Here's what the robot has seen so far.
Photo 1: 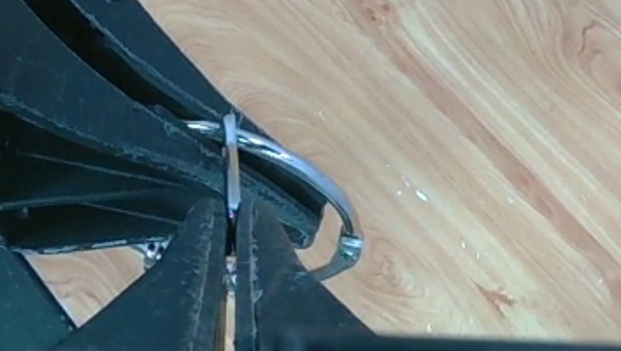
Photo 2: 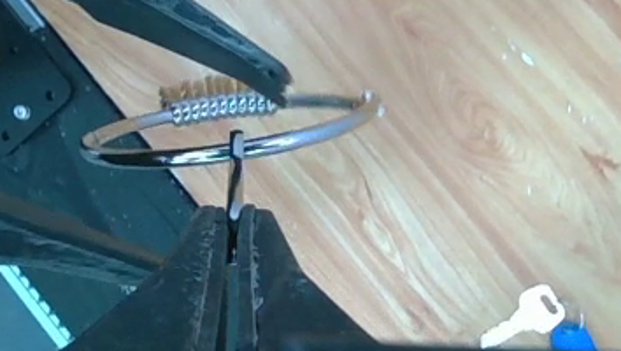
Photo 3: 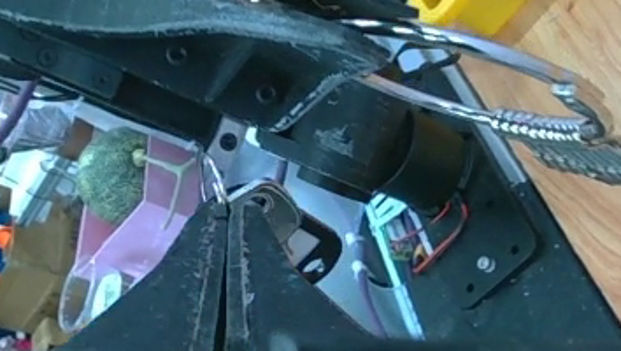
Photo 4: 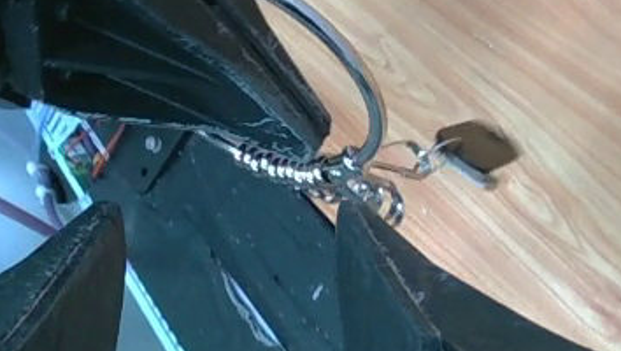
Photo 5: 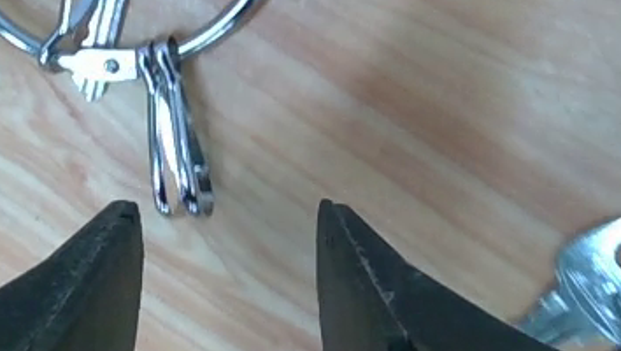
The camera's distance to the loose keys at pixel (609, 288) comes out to 15.8 centimeters.
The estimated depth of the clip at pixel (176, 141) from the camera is 16.2 centimeters.
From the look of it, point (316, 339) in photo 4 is 38.8 centimeters from the camera.
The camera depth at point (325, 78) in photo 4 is 41.5 centimeters.
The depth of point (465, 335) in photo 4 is 8.3 centimeters.
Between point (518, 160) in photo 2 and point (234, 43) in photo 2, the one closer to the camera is point (234, 43) in photo 2.
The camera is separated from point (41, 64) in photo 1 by 13.6 centimeters.
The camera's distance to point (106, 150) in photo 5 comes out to 17.0 centimeters.
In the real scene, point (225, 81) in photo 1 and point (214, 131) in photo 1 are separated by 31.8 centimeters, point to point.
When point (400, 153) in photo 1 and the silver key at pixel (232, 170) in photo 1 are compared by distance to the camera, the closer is the silver key at pixel (232, 170) in photo 1.
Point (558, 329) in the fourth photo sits 32.2 centimeters from the camera.
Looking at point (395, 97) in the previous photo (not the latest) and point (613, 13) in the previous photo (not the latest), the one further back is point (395, 97) in the previous photo (not the latest).
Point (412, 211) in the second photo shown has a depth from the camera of 47.4 centimeters.
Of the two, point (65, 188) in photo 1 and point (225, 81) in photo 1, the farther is point (225, 81) in photo 1.
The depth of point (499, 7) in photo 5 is 14.6 centimeters.
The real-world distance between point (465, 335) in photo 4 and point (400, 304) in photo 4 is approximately 1.2 centimeters.
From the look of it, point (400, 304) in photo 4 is 9.4 centimeters from the camera.
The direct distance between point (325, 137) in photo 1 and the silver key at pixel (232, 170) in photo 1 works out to 31.4 centimeters.
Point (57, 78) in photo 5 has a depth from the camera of 16.6 centimeters.
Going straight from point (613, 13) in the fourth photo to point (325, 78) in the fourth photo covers 14.9 centimeters.
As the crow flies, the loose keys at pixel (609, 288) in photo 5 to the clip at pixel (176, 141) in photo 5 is 9.3 centimeters.
